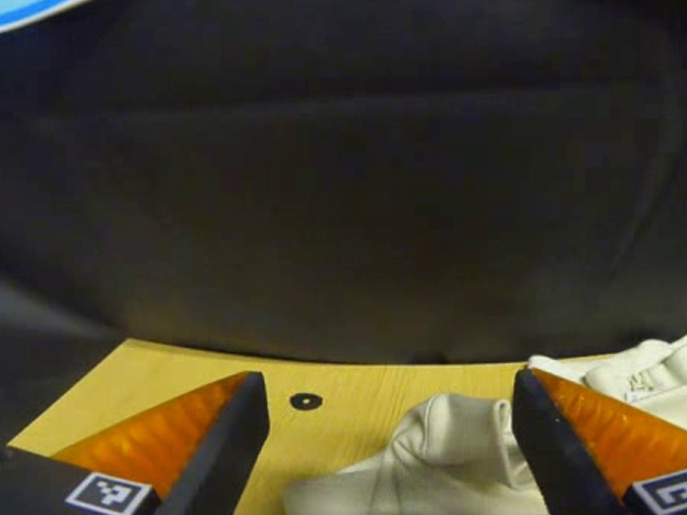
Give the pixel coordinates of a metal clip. I can't see the metal clip here.
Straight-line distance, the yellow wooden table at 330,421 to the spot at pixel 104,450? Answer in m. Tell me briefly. Around 0.272 meters, point to point.
